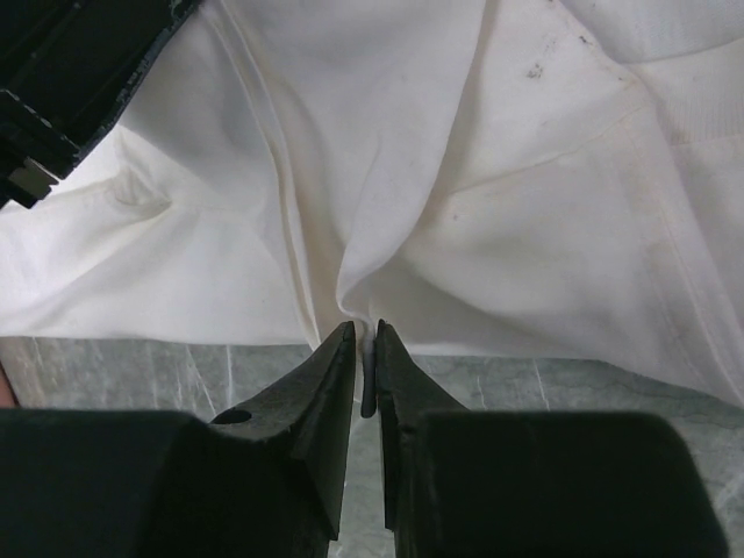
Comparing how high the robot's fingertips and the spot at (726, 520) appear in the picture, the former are higher.
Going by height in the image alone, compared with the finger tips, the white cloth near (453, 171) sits higher.
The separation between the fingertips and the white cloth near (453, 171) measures 5.8 centimetres.
